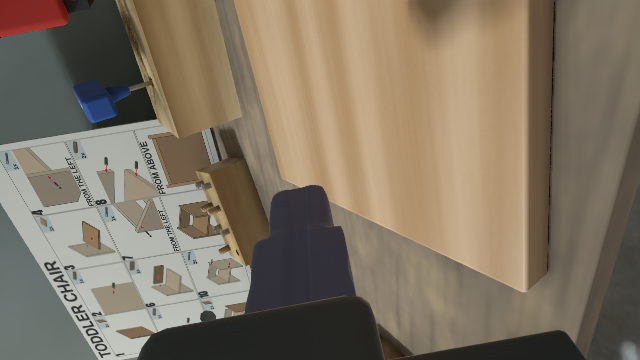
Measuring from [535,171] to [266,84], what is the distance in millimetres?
211

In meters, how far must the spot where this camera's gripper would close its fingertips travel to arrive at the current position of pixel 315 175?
0.153

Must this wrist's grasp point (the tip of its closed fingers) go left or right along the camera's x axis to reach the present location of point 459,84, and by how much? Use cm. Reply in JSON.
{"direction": "right", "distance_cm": 6.4}

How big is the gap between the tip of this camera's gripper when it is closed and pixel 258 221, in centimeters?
34.5

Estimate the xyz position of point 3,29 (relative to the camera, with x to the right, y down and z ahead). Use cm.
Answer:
(-24.0, -11.4, 31.0)

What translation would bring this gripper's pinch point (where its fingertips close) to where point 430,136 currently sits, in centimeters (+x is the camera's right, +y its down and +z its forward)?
(5.8, -3.5, 3.7)

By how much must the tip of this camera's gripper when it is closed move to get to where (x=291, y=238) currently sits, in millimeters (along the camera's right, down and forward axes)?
(-3, 3, -34)

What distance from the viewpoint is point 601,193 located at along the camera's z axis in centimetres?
15.8

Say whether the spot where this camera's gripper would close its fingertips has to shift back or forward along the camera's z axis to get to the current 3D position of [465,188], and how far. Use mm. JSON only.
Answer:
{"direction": "forward", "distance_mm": 32}

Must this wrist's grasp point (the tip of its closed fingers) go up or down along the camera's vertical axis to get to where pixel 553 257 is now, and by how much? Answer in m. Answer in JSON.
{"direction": "down", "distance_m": 0.021}

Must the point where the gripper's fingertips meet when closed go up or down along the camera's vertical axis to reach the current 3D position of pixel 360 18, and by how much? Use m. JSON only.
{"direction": "up", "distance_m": 0.094}

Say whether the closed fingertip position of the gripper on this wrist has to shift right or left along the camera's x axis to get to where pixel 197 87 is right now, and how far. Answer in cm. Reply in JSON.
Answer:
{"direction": "left", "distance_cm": 11.3}

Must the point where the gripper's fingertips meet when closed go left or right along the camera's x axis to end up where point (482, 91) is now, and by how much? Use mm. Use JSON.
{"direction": "right", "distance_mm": 70}

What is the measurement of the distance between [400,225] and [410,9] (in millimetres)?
122

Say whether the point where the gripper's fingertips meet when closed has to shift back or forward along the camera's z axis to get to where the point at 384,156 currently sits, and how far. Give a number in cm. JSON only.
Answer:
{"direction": "forward", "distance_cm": 7.3}

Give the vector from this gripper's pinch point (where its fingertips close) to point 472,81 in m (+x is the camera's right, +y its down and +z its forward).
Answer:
(0.067, -0.054, 0.006)

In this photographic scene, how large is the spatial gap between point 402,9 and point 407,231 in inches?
4.82

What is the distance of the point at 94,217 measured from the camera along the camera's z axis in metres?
0.578

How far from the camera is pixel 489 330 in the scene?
24.3 cm

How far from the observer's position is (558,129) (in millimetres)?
162
